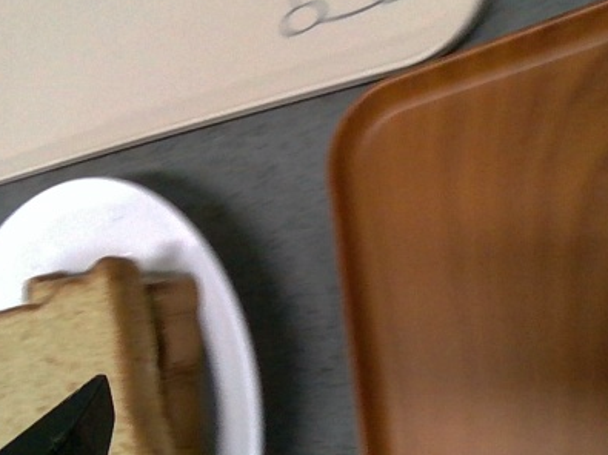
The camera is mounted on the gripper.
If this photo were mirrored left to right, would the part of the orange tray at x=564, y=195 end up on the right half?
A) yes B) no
B
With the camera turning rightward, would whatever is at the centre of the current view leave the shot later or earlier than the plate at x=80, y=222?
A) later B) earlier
A
